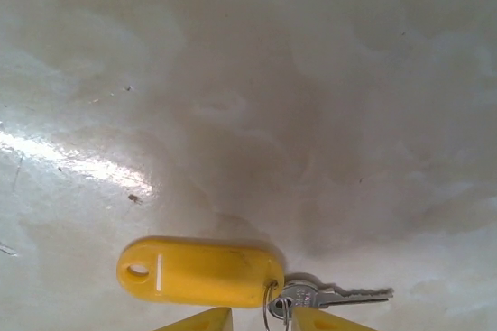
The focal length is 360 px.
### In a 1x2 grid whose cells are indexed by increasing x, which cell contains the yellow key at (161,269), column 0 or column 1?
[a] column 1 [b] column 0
b

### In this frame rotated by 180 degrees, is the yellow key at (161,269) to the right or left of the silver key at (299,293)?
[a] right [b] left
a

